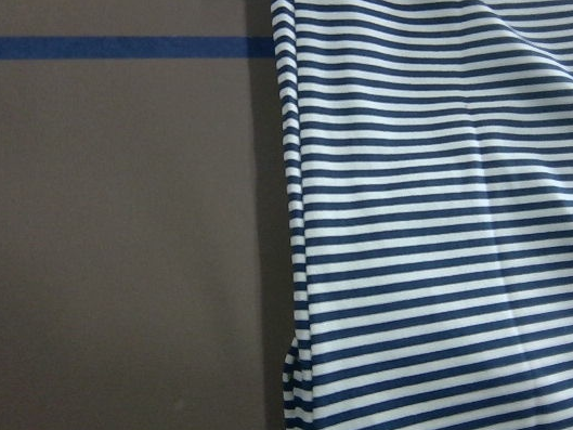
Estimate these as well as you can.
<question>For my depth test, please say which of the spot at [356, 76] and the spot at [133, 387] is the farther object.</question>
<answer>the spot at [356, 76]</answer>
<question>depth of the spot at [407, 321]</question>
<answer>7.6 in</answer>
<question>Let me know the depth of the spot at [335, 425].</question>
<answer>7.0 in</answer>
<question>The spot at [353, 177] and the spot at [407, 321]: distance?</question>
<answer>2.3 in</answer>
